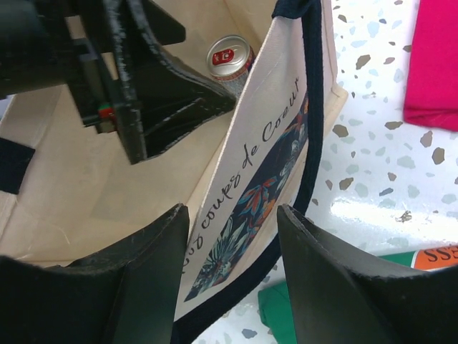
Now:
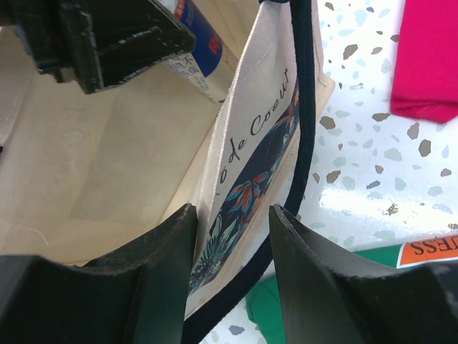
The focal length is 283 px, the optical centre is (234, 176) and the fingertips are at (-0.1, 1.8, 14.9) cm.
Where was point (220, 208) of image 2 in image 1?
[231, 211]
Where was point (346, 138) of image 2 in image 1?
[358, 146]
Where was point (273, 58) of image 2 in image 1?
[284, 68]
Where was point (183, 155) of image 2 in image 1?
[199, 161]
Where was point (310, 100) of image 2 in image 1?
[319, 109]
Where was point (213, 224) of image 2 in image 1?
[225, 226]
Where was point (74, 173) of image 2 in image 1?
[95, 175]
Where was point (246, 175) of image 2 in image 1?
[257, 180]
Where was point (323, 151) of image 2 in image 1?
[335, 159]
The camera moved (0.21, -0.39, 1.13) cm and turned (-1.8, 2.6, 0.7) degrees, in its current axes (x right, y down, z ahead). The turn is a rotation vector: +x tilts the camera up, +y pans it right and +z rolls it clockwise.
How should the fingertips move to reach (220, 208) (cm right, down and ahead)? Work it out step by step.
In image 1: (231, 211)
Lens distortion: small
Without the rotation = (231, 211) rotated by (1.8, -2.6, -0.7) degrees = (219, 202)
Shift in y = 202 - 208 = -6 px, too small to triangulate
Depth ≈ 14.7 cm
Right of the camera = (x - centre x) × depth / focal length = (220 - 234) × 14.7 / 283 = -0.7 cm
Down from the camera = (y - centre y) × depth / focal length = (208 - 176) × 14.7 / 283 = 1.7 cm
From the fingertips = (right, down, depth) - fingertips = (-0.7, 1.7, 14.7) - (-0.1, 1.8, 14.9) = (-0.6, -0.1, -0.2) cm
Would closing now pinch that exact spot? yes
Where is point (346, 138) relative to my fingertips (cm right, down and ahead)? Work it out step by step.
In image 1: (358, 146)
Lens distortion: small
Without the rotation = (358, 146) rotated by (1.8, -2.6, -0.7) degrees = (343, 136)
Shift in x = 343 - 346 = -3 px, too small to triangulate
Depth ≈ 35.0 cm
Right of the camera = (x - centre x) × depth / focal length = (346 - 234) × 35.0 / 283 = 13.9 cm
Down from the camera = (y - centre y) × depth / focal length = (138 - 176) × 35.0 / 283 = -4.7 cm
From the fingertips = (right, down, depth) - fingertips = (13.9, -4.7, 35.0) - (-0.1, 1.8, 14.9) = (14.0, -6.5, 20.1) cm
Would closing now pinch that exact spot? no
